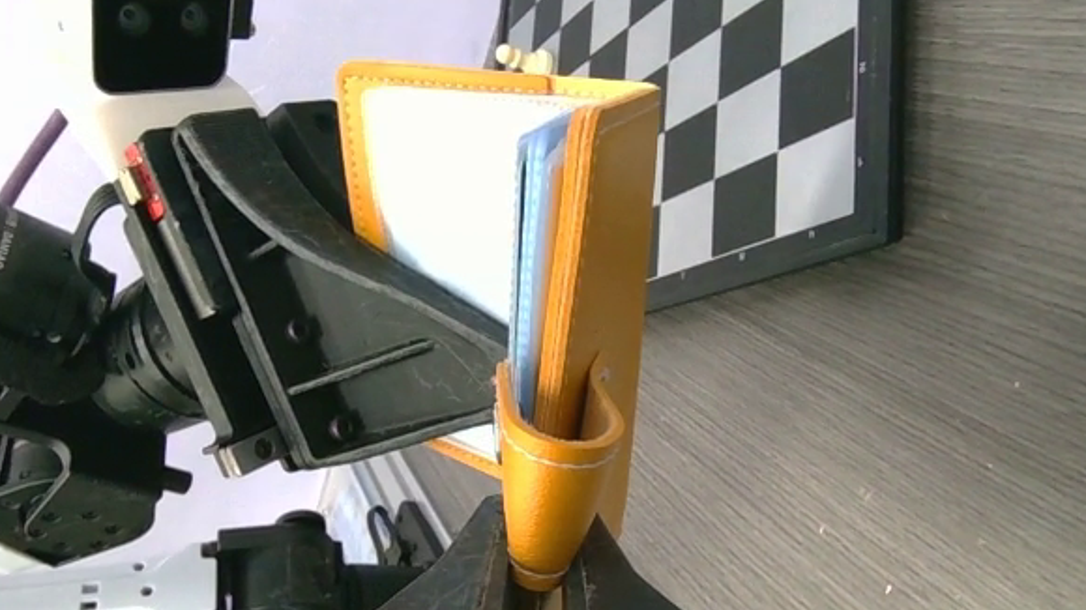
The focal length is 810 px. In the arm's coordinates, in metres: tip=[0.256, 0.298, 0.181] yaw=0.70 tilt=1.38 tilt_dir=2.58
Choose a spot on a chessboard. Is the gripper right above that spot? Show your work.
Chessboard: pixel (770, 53)
Where the gripper would land: (1027, 584)
Offset right in the picture ≈ -0.048 m
Offset up in the picture ≈ 0.216 m
Picture right, in the arm's axes = (cos(yaw), sin(yaw)) = (cos(0.70), sin(0.70)) = (0.765, 0.644)
Picture up, in the arm's axes = (-sin(yaw), cos(yaw)) = (-0.644, 0.765)
Move = offset right × picture right + offset up × picture up = -0.048 × (0.765, 0.644) + 0.216 × (-0.644, 0.765) = (-0.176, 0.134) m
Target = tip + move = (0.256, 0.298) + (-0.176, 0.134) = (0.080, 0.432) m
Distance to move = √((-0.176)² + 0.134²) = 0.221 m
Lined up (within 0.02 m)? 0.221 ≥ 0.02, so no
